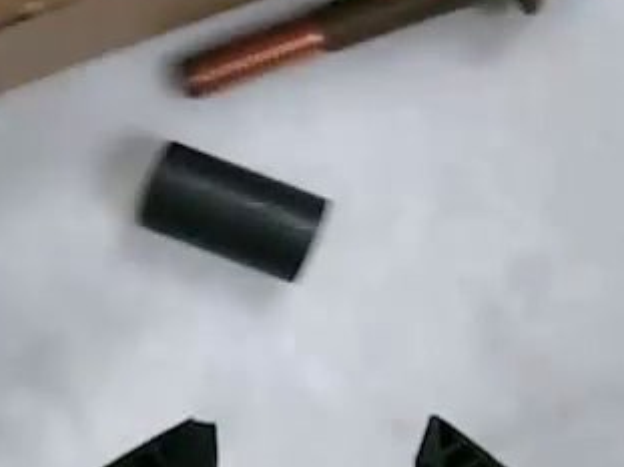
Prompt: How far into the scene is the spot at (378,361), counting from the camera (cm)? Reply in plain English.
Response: Maybe 18.8 cm.

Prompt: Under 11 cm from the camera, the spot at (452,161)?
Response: no

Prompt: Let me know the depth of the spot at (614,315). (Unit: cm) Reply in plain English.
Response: That's 19.0 cm.

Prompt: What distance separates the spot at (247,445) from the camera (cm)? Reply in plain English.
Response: Approximately 18.8 cm.

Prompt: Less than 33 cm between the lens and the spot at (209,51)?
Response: yes

